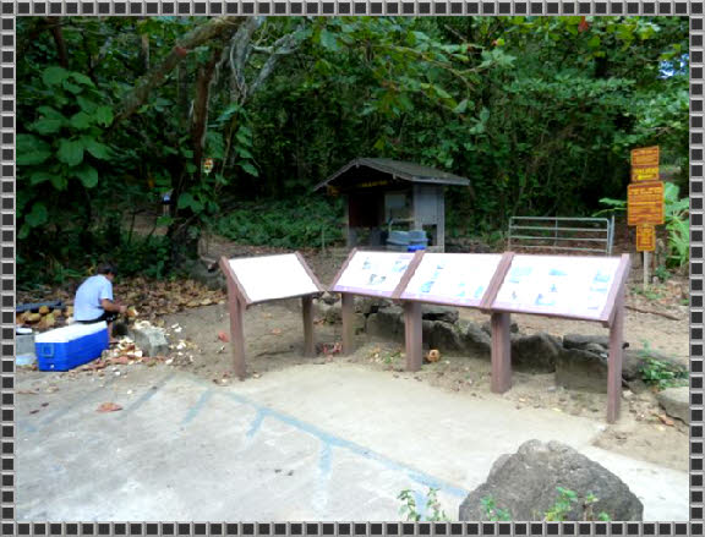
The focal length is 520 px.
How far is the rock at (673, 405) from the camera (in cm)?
378.8
